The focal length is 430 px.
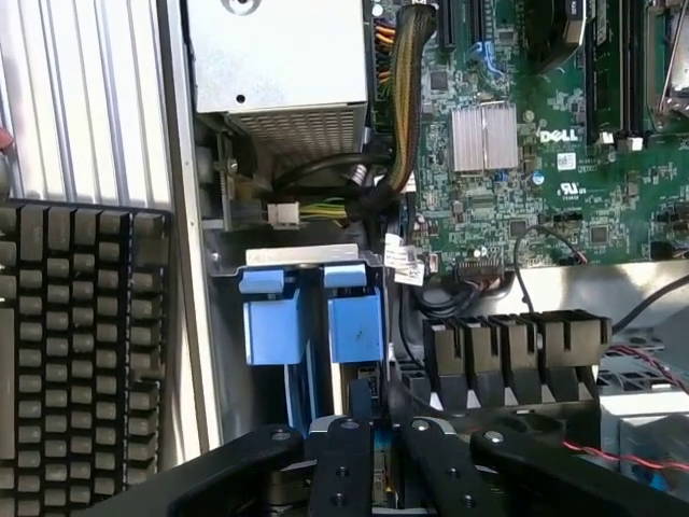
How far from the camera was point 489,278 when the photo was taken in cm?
30.3

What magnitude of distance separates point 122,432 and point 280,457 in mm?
272

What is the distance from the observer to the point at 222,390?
0.541 ft

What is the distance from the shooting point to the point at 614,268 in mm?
314

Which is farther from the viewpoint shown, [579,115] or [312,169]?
[579,115]

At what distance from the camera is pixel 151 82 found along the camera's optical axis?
321 mm

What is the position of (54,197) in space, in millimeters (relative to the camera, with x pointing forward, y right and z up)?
(326, -225, 51)

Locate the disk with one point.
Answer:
(384,474)

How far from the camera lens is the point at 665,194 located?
300 mm

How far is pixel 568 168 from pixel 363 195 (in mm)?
163

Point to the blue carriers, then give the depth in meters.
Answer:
(313, 312), 0.206 meters

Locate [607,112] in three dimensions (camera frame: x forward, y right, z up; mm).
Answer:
(277, 174, 100)

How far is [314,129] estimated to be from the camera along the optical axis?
0.189m

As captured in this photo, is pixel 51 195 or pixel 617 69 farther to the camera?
pixel 51 195

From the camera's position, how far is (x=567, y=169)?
0.981 ft

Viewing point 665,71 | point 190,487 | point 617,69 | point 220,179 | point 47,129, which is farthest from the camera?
point 47,129

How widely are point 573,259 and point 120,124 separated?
349 millimetres

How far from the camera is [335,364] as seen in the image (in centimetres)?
17.8

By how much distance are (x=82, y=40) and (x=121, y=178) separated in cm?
10.6
